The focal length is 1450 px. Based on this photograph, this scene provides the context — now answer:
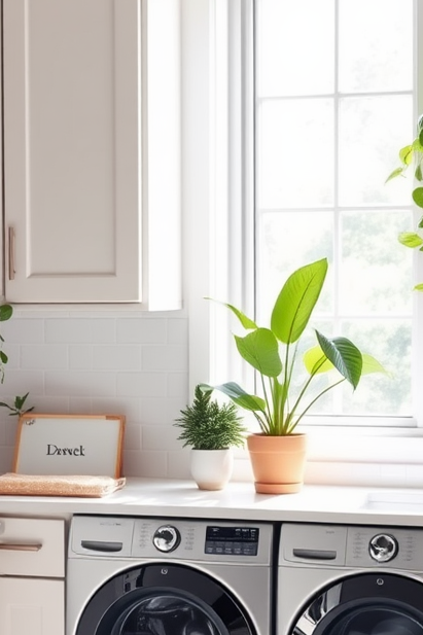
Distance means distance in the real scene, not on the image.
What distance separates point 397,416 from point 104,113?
1.27 m

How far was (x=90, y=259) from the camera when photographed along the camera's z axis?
4.07m

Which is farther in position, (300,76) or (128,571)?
(300,76)

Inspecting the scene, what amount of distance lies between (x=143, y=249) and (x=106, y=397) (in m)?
0.62

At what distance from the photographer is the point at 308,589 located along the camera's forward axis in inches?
145

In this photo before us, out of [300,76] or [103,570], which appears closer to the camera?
[103,570]

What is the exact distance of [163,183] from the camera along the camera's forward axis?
420 centimetres

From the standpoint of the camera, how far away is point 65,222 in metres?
4.09

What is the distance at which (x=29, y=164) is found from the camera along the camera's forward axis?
162 inches

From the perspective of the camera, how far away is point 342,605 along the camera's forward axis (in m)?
3.67

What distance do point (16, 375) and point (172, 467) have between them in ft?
1.89

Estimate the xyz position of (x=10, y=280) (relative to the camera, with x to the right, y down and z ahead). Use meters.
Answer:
(-0.57, -0.10, 4.12)

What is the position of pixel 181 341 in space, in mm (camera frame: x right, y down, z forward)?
(-91, 73, 4428)

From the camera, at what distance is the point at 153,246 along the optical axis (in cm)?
410

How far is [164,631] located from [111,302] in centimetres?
92

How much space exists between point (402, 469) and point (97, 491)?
36.6 inches

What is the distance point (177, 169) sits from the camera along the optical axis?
14.4 ft

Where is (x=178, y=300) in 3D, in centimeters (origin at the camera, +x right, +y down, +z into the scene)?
(-10, -5, 440)

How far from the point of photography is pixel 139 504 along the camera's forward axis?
3.83m

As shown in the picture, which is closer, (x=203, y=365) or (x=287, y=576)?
(x=287, y=576)

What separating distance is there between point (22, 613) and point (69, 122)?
137 centimetres
